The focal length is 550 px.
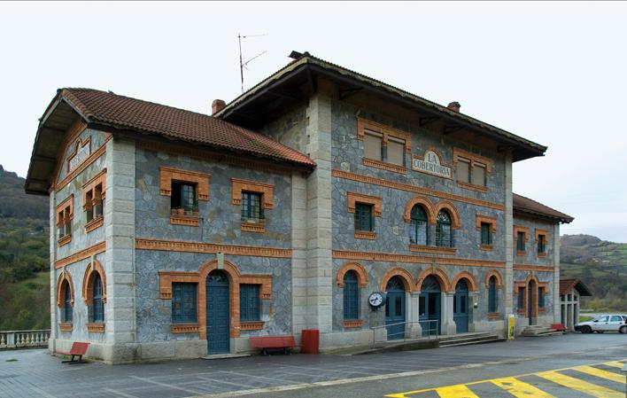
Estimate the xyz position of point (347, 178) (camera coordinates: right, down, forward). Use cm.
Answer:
(129, -77, 2070)

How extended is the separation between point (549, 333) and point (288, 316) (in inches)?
727

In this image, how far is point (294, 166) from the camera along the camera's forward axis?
19562 millimetres

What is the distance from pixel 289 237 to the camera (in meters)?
19.7

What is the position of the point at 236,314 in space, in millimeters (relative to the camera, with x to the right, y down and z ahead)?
(-2550, 3789, 18016)

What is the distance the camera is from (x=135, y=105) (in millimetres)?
19656

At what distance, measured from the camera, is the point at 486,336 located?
25.1 metres

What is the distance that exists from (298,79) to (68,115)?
345 inches

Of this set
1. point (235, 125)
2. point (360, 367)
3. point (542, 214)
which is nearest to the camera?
point (360, 367)

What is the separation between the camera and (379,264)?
21.5 meters

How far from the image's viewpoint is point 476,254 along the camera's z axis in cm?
2616

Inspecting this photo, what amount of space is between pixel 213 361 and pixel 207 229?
13.5 feet

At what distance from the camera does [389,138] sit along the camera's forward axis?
22.5 m

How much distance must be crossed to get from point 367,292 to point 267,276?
4288mm

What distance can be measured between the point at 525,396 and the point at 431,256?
13618mm

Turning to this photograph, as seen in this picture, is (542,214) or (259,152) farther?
(542,214)

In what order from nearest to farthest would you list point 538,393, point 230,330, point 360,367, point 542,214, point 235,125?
point 538,393, point 360,367, point 230,330, point 235,125, point 542,214

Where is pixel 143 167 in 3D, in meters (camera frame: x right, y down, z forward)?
(-5.14, -0.94, 16.58)

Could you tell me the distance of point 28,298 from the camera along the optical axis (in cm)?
4531

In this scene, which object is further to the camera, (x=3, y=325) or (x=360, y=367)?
(x=3, y=325)

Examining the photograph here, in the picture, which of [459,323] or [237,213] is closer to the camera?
[237,213]

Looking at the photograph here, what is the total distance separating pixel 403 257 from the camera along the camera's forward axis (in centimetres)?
2250

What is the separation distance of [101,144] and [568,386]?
14.6m
